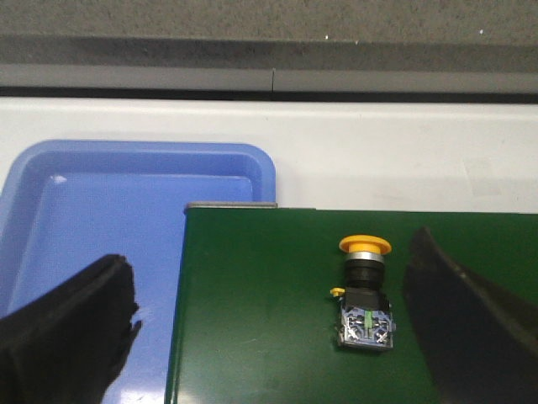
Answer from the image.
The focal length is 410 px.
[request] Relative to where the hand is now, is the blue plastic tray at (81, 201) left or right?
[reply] left
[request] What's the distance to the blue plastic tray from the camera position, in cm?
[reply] 40.6
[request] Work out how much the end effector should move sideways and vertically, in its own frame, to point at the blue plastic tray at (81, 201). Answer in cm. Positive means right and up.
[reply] (-17.9, -8.5)
